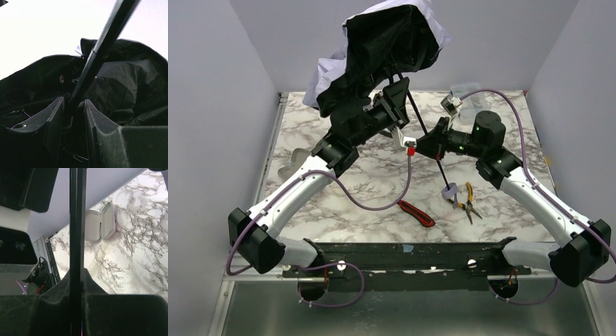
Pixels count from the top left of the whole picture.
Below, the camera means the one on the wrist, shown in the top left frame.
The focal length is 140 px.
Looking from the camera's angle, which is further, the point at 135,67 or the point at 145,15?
the point at 145,15

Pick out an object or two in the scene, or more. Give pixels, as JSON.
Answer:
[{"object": "shaft", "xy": [106, 38]}]

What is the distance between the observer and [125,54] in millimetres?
288

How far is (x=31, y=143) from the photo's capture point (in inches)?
2.04

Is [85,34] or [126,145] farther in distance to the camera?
[85,34]

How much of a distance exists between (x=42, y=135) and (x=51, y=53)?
23.53 inches

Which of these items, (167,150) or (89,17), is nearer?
(167,150)

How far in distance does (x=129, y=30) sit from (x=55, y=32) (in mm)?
322

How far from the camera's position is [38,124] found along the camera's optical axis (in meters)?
0.077

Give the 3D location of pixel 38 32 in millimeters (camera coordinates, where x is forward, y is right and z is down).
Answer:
(646, -217, -245)

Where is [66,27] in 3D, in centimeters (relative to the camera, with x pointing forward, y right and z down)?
(61.2, -7.8, -25.4)

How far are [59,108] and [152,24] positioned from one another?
531 millimetres

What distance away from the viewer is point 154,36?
505 mm

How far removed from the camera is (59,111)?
114 millimetres

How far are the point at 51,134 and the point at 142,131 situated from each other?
0.062 meters

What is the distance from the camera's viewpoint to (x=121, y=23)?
0.235 ft

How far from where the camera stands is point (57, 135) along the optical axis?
10.7 centimetres

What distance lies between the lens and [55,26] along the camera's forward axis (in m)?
0.626
